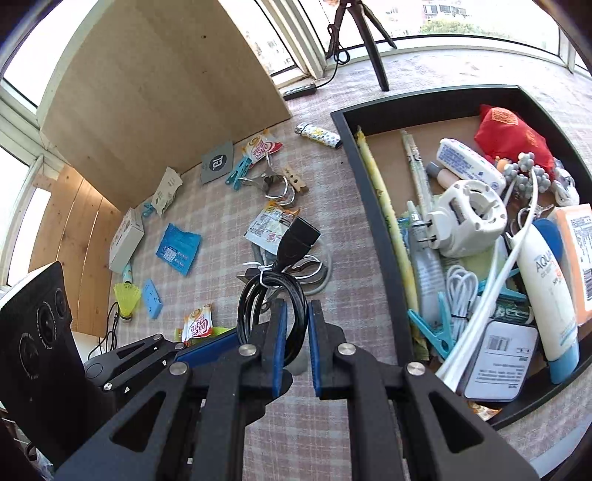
The distance between the lens and the surface at (x=216, y=285) is 284 mm.
Straight-line distance, the surface at (x=225, y=77) to the surface at (x=236, y=121): 85 mm.
In this image, the depth of the surface at (x=225, y=77) is roughly 270 mm.
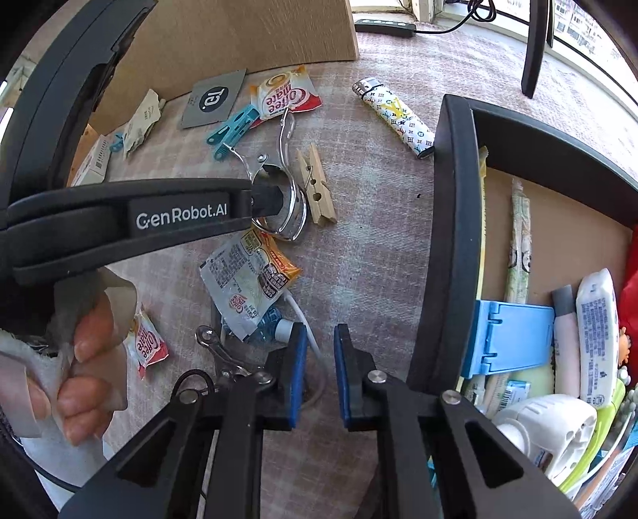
The distance between the lens and the surface at (x=332, y=446) is 128 mm.
Straight-line distance, the surface at (x=353, y=313) to the surface at (x=346, y=463): 104 mm.
In this image, the depth of the surface at (x=162, y=237) is roughly 52 mm.
